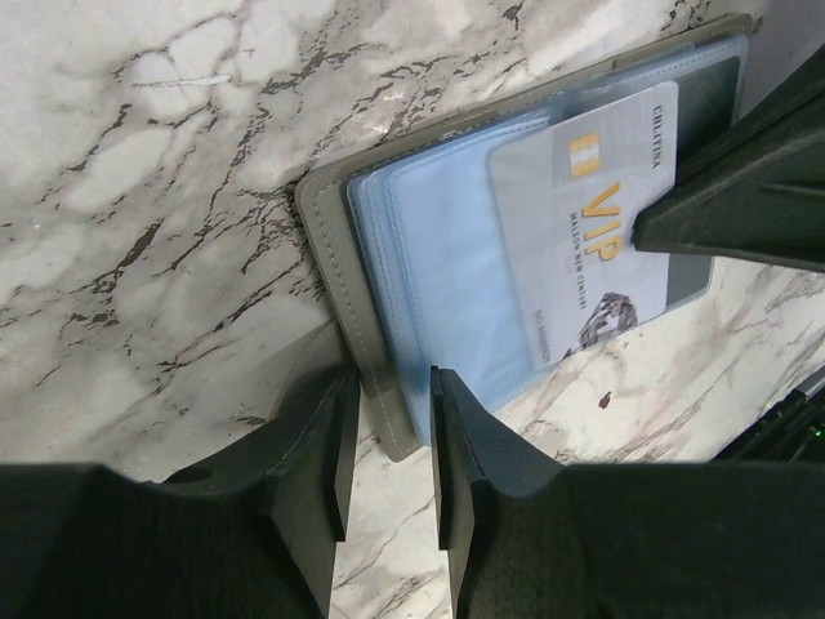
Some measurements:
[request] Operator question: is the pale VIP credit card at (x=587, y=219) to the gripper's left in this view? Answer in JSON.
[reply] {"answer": false}
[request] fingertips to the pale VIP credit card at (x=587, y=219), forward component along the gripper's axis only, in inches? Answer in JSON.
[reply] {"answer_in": 1.5}
